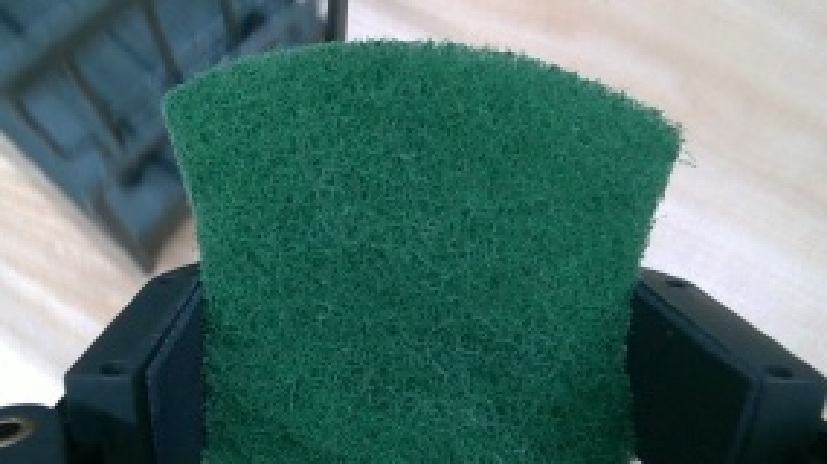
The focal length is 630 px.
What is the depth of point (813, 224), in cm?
21.9
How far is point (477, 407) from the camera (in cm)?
8.0
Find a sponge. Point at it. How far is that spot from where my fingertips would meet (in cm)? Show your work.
Where the fingertips would meet: at (411, 320), depth ≈ 11.2 cm
Sponge: at (425, 178), depth ≈ 8.2 cm
Forward = object depth - fingertip depth = 8.2 - 11.2 = -3.0 cm
Right of the fingertips ≈ -0.1 cm
Down from the fingertips ≈ -2.0 cm
Distance = √(forward² + right² + down²) = √((-3.0)² + (-0.1)² + (-2.0)²) = 3.6 cm
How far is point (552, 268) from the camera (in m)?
0.081
